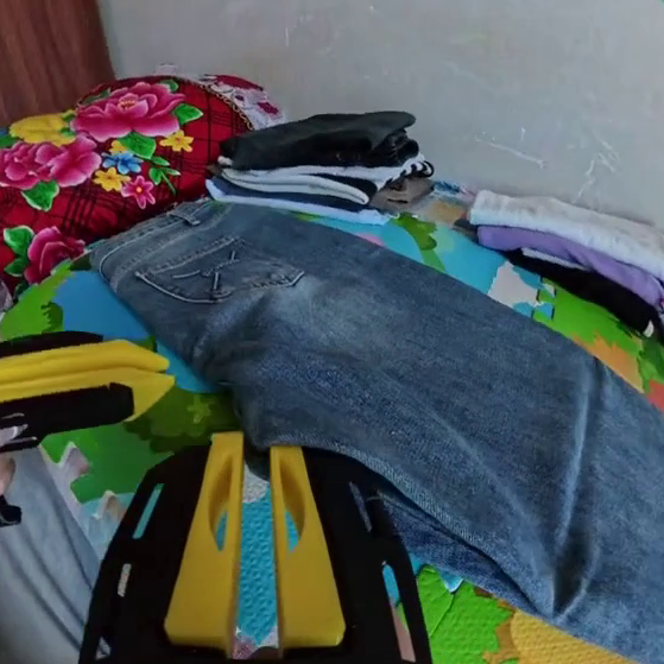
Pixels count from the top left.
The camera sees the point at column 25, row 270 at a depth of 18 in.
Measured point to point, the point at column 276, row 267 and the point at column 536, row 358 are 14 in apart.
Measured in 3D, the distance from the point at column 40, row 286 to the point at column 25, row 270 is 2 in.
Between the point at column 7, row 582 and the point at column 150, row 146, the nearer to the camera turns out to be the point at column 7, row 582.
